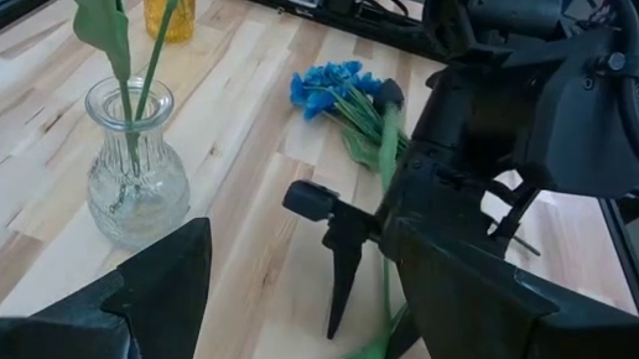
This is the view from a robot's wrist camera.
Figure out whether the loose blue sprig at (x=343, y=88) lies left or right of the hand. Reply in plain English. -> The side of the gripper that the loose blue sprig at (x=343, y=88) is on is the right.
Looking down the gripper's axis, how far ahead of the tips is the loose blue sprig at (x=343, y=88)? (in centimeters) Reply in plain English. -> The along-axis distance from the fingertips to the loose blue sprig at (x=343, y=88) works out to 37.2 cm.
